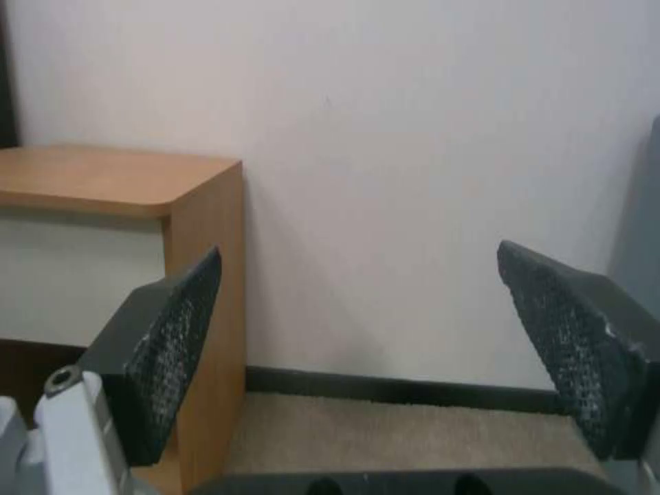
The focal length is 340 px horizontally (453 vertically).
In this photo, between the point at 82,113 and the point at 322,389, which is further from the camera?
the point at 322,389

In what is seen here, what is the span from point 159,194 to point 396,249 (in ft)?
1.667

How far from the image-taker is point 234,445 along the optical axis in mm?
726

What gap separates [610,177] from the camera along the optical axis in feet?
2.418

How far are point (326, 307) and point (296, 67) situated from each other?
40.9 centimetres

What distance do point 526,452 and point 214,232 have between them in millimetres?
790

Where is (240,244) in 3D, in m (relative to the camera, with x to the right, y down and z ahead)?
(-0.196, -0.005, 0.729)

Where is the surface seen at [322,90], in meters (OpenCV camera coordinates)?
(-0.016, -0.243, 0.688)

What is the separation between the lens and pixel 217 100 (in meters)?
0.689

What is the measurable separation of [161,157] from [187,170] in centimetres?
12.3

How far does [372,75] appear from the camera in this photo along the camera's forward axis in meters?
0.682

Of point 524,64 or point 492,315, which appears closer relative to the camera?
point 524,64

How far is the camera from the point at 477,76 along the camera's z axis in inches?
26.95

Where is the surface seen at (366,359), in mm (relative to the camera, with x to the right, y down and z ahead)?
(91, 212, 842)

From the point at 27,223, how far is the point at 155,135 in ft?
1.071

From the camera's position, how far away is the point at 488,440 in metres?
0.797

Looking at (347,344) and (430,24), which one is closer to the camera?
(430,24)

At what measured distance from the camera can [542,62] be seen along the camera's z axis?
679 millimetres

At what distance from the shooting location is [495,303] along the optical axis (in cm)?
80.8

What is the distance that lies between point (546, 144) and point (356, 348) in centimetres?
55.3

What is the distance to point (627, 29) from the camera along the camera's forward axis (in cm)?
66.4
